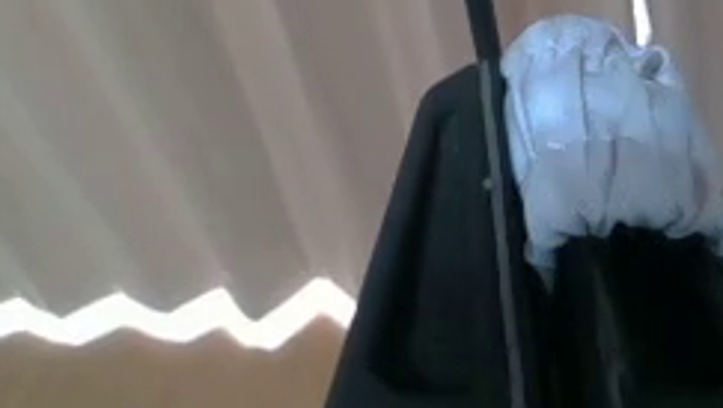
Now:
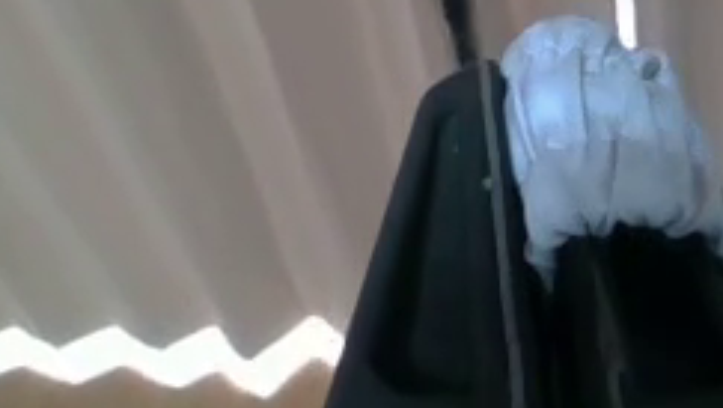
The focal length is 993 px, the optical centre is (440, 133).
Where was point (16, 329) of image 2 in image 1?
[19, 299]
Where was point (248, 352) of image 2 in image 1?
[254, 314]
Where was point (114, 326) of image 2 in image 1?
[119, 292]
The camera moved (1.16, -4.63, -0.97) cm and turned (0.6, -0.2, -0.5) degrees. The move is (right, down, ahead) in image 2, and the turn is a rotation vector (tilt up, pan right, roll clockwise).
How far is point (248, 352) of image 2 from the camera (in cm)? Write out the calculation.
In image 1: (254, 314)
Lens distortion: small
Corrected for the turn = (254, 314) rotated by (-0.6, 0.2, 0.5) degrees = (256, 323)
Parallax in y = 323 − 352 = -29 px
Pixels from centre = 323 − 133 = 190 px
Depth = (focal length × move down − pixels from centre × move ahead) ÷ parallax = (993 × (-4.63) − 190 × (-0.97)) ÷ (-29) = (-4597.59 − (-184.3)) ÷ (-29) = -4413.29 ÷ (-29) = 152.2 cm
